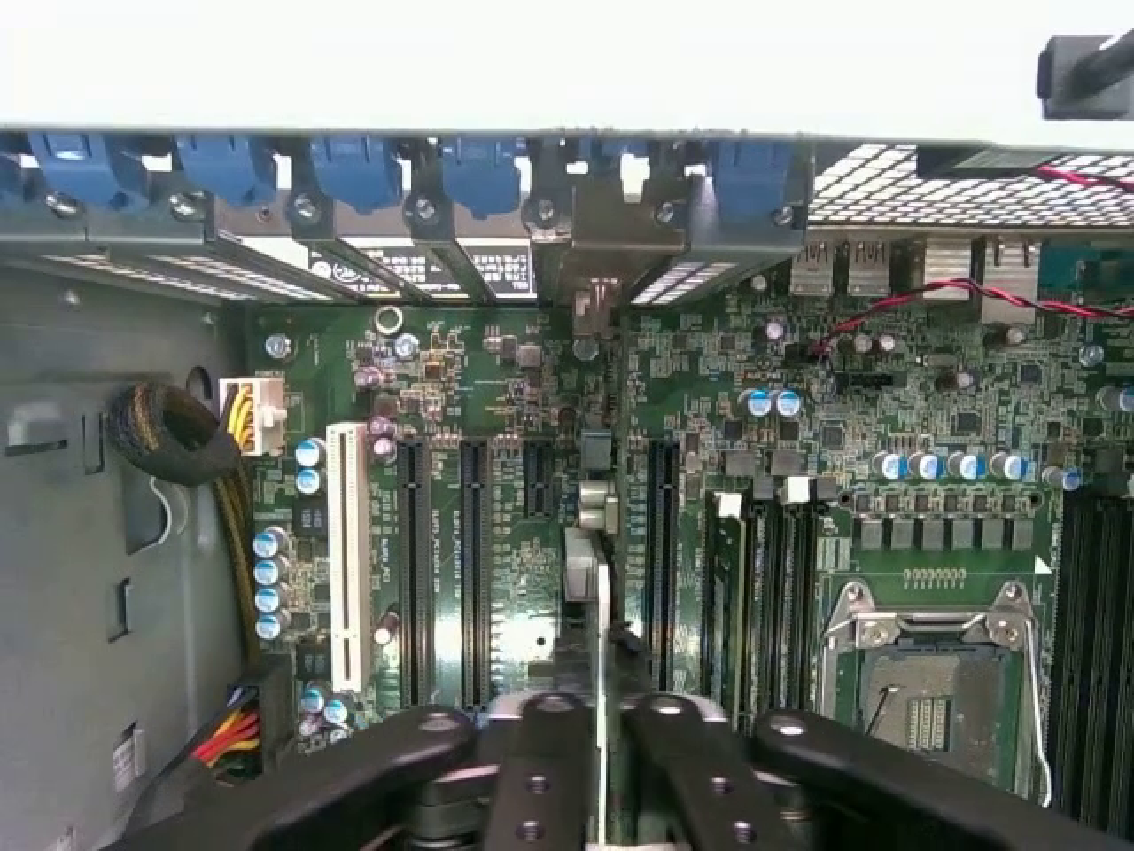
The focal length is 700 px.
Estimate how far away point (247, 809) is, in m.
0.080
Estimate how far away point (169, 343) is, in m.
0.193
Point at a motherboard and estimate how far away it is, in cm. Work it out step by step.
Location: (824, 513)
Edges: (256, 490), (1061, 544)
Size in pixels = sqrt((1061 - 256)^2 + (544 - 490)^2) = 807 px
Real size ≈ 27.3 cm
Depth = focal length * real size / size in pixels = 700 * 27.3 / 807 = 23.7 cm
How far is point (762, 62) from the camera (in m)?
0.077
